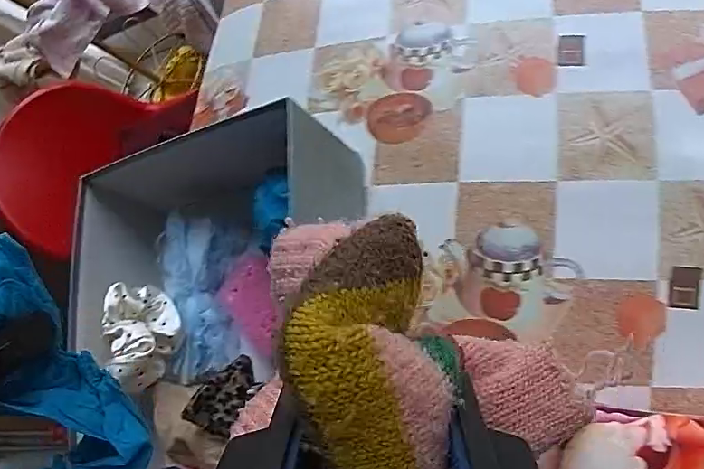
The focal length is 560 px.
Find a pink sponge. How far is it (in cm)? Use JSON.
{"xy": [243, 295], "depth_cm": 39.7}
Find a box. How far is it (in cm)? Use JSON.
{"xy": [203, 172], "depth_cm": 40.9}
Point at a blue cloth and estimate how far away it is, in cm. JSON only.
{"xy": [62, 384], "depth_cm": 22.2}
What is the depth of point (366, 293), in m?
0.104
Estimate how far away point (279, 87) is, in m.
0.456
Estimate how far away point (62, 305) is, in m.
1.007
